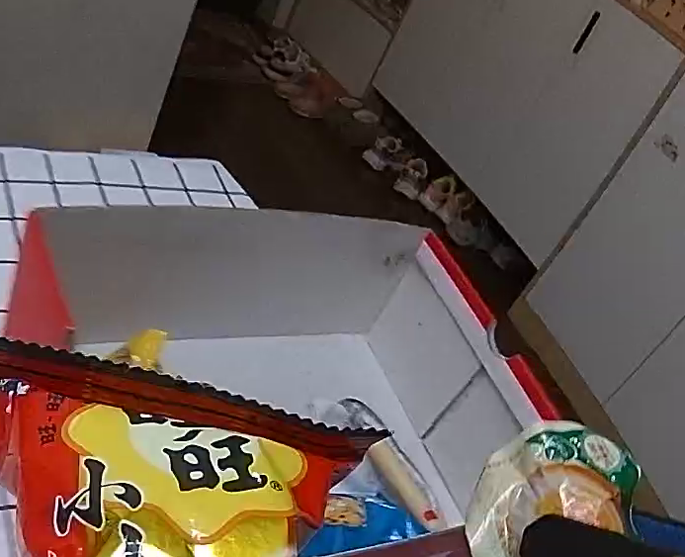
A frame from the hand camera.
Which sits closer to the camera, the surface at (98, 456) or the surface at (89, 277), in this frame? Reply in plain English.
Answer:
Of the surface at (89, 277) and the surface at (98, 456), the one nearer the lens is the surface at (98, 456).
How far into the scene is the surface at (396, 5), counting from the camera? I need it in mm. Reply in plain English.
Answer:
Relative to the camera, the surface at (396, 5) sits at a depth of 2661 mm.
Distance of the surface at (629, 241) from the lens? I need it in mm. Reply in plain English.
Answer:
From the viewpoint of this photo, the surface at (629, 241) is 1924 mm away.
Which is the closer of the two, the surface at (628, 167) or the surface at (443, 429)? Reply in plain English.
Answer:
In this photo, of the surface at (628, 167) and the surface at (443, 429), the one closer to the camera is the surface at (443, 429).
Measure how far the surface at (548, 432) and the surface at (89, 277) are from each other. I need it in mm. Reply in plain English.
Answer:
Straight-line distance, the surface at (548, 432) to the surface at (89, 277): 283 mm.
